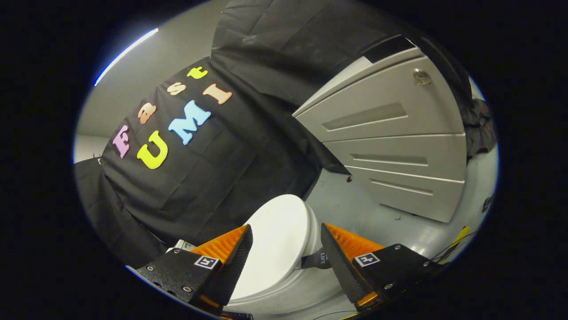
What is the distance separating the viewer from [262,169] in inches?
43.29

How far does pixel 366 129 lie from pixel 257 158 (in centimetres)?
94.7

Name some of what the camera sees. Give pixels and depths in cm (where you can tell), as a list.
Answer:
- floor (355,209): 63.9 cm
- cloth wall (222,169): 101.3 cm
- metal drawer cabinet (400,146): 20.1 cm
- closed oval plastic toilet lid (275,240)

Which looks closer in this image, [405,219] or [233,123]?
[405,219]

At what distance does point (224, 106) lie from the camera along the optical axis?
1.062m

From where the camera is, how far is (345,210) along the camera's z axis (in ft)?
2.227

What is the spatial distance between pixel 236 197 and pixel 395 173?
3.315ft

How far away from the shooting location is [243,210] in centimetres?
101.5

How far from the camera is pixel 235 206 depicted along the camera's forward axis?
1002mm

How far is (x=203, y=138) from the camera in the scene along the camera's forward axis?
996 mm

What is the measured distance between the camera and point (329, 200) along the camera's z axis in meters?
0.831

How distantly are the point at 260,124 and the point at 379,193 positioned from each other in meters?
1.015

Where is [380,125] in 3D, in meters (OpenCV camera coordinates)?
(0.151, -0.077, 0.197)

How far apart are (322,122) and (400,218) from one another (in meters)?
0.515

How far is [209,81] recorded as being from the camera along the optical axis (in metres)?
1.041

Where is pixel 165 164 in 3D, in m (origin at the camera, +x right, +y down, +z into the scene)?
(-1.001, -0.013, 0.862)

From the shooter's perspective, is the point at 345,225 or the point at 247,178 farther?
the point at 247,178

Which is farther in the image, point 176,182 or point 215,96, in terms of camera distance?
point 215,96
